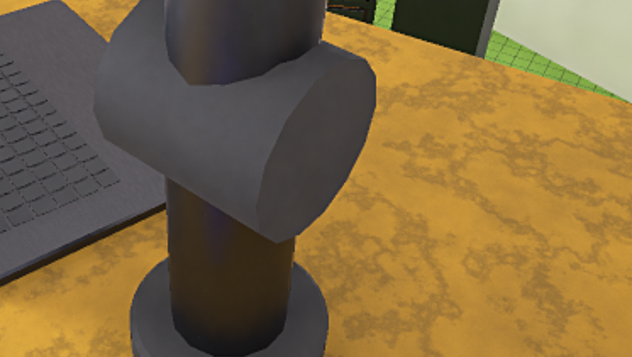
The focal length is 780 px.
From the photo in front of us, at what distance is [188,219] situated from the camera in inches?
16.03

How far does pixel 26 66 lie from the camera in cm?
72.5

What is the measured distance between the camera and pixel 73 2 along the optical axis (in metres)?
0.84

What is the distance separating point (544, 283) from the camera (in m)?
0.60
